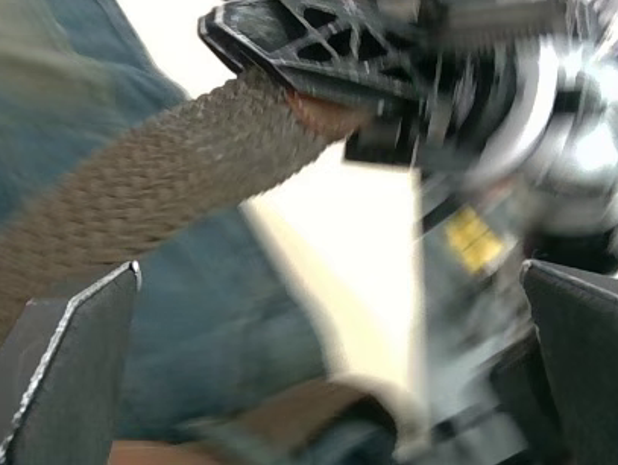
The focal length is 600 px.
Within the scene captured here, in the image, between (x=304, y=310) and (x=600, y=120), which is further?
(x=304, y=310)

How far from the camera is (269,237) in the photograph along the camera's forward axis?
1.388ft

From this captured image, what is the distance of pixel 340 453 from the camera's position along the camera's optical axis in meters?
0.268

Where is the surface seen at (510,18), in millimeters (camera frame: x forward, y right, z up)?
(173, 56, 60)

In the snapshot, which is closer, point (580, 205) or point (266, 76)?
point (266, 76)

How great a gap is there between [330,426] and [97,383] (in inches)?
7.91

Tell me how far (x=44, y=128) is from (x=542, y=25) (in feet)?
0.822

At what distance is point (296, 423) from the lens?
0.261 metres

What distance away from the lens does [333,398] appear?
278mm

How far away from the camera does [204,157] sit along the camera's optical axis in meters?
0.139

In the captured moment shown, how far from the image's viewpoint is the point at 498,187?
0.250 metres

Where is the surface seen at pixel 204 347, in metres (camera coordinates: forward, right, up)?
(0.298, -0.053, -0.057)

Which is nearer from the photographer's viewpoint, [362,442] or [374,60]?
[374,60]

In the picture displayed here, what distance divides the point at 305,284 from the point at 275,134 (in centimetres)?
27.7

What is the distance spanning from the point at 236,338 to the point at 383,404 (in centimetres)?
8.5

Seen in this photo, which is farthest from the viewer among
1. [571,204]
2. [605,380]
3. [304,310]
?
[304,310]

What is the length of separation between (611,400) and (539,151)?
0.590 ft

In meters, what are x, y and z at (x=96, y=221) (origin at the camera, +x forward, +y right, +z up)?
(0.124, -0.045, 0.002)

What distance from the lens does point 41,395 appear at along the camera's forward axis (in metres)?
0.063

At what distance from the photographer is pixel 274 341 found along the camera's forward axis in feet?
1.149

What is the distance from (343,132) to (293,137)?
2.0cm

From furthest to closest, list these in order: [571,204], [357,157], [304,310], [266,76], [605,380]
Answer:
[304,310], [571,204], [357,157], [266,76], [605,380]

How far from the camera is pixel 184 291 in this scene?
1.041 ft
